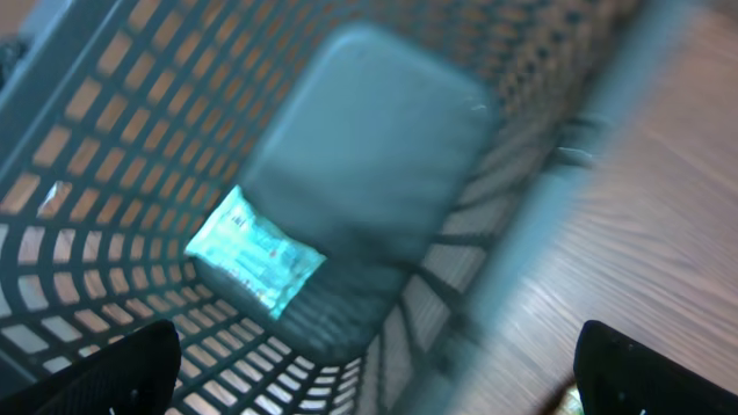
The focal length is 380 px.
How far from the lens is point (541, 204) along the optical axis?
0.17 meters

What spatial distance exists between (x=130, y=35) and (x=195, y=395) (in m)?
0.25

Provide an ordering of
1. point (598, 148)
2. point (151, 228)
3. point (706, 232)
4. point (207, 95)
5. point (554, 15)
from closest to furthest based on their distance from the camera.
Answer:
1. point (598, 148)
2. point (554, 15)
3. point (207, 95)
4. point (151, 228)
5. point (706, 232)

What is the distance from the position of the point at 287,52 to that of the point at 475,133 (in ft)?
0.72

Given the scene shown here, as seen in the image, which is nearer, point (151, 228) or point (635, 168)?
point (151, 228)

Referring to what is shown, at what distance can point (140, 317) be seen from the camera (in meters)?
0.29

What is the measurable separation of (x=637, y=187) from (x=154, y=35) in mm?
495

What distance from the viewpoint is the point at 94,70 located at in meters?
0.25

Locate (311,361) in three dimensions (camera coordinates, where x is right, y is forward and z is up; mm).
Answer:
(-60, 390, -160)

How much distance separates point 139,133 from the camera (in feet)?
1.00

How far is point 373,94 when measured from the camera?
43.3 centimetres

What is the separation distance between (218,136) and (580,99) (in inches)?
12.90

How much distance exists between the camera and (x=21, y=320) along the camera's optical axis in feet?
0.74

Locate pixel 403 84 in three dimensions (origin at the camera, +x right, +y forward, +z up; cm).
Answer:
(3.9, 43.1, 14.1)

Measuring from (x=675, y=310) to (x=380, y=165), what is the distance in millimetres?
358

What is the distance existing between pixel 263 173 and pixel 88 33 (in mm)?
219

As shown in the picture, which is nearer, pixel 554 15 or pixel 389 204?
pixel 554 15

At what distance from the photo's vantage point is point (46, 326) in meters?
0.23

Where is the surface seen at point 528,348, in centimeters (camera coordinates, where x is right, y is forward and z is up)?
(17.6, 41.4, -15.6)

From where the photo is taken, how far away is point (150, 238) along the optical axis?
14.46 inches

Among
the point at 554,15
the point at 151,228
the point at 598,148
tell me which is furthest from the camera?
the point at 151,228

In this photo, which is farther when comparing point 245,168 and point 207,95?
point 245,168

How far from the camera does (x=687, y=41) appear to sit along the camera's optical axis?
1.441 feet
